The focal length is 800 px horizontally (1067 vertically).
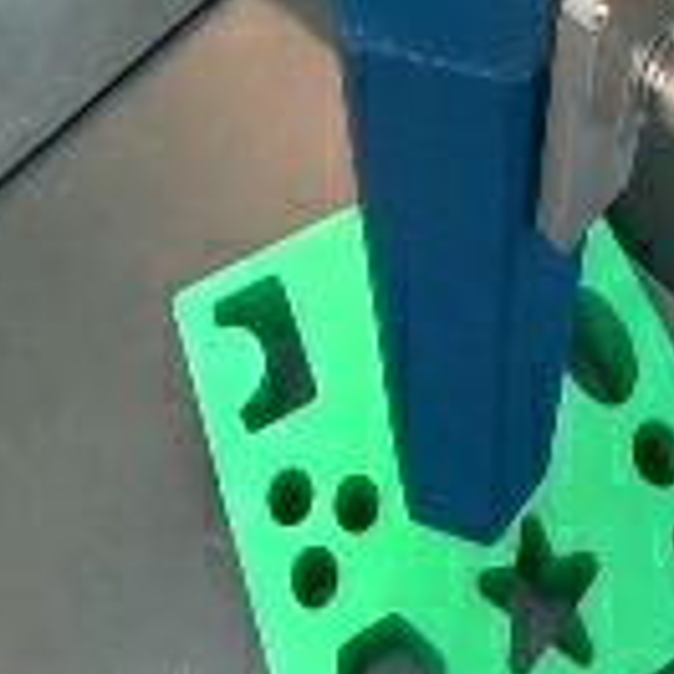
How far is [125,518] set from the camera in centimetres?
44.6

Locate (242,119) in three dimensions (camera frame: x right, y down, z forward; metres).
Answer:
(-0.062, -0.110, 0.538)

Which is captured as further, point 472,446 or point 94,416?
point 94,416

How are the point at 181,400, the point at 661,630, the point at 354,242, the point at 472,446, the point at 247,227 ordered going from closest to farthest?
the point at 472,446 → the point at 661,630 → the point at 354,242 → the point at 181,400 → the point at 247,227

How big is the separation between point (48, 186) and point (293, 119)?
0.159m

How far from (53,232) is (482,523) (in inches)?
14.95

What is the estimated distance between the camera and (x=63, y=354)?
0.484 m

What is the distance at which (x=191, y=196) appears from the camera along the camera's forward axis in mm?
518

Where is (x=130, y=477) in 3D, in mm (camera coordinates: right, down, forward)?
(-110, 56, 454)

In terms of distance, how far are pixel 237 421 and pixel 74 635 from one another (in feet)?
0.383

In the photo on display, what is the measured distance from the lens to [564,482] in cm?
38.0

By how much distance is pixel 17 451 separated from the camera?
465 millimetres

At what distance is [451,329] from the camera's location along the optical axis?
0.160 m

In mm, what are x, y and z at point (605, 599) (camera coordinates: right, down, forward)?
(122, 90, 358)

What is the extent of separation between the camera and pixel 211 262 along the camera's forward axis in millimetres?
499

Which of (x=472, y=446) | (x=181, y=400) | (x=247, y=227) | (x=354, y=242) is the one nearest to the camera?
(x=472, y=446)

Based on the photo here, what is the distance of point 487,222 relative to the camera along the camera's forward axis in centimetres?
13.3

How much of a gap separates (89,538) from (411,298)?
1.082 feet

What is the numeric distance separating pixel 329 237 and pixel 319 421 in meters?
0.080

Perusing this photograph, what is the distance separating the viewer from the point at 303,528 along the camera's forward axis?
382mm

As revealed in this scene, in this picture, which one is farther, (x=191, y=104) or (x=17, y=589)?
(x=191, y=104)

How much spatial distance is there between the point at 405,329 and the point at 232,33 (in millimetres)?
441

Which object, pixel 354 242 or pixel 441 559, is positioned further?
pixel 354 242
